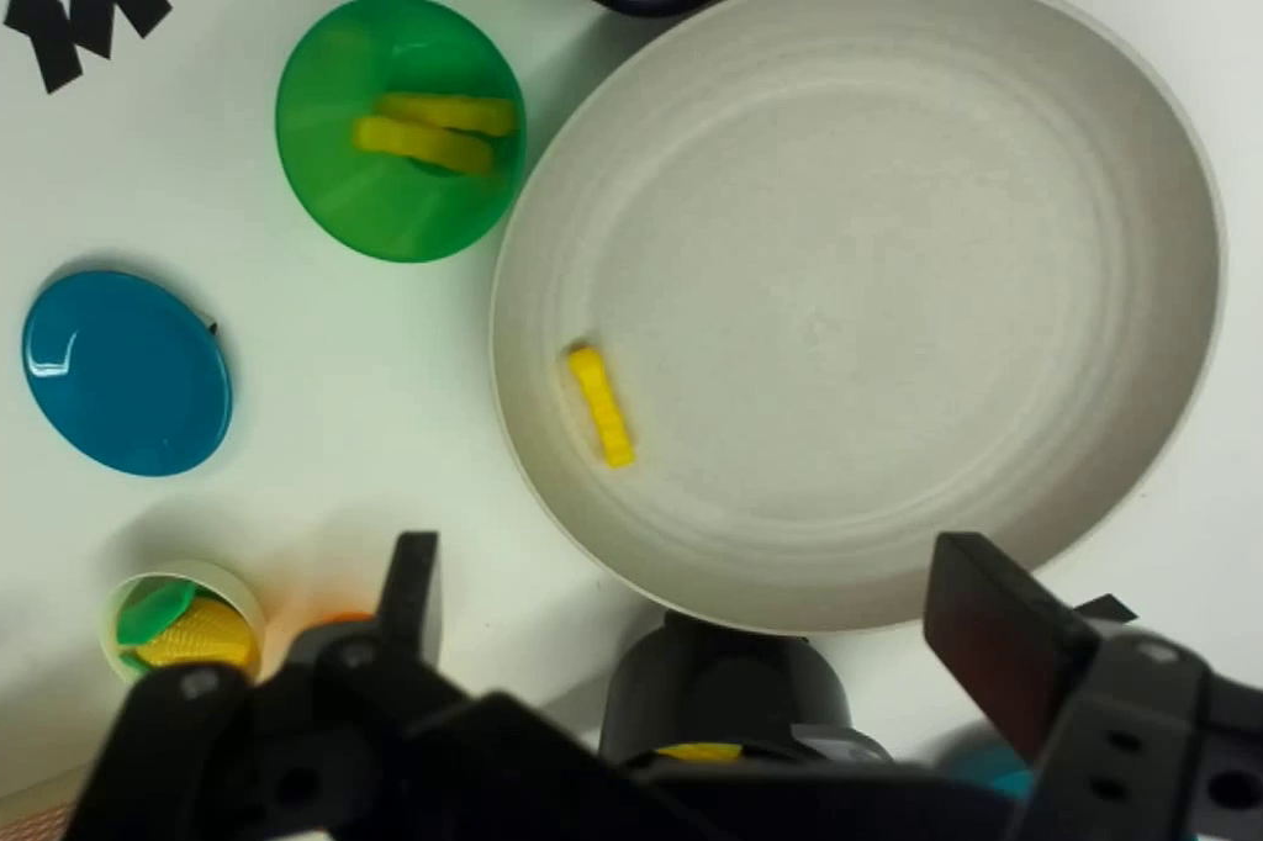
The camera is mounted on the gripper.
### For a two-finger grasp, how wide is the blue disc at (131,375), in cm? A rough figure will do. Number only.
10

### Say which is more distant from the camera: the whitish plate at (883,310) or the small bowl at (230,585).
small bowl

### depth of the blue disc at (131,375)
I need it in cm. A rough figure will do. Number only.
40

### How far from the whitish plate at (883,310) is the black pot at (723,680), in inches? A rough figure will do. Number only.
6

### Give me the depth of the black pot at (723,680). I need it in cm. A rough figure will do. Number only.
37

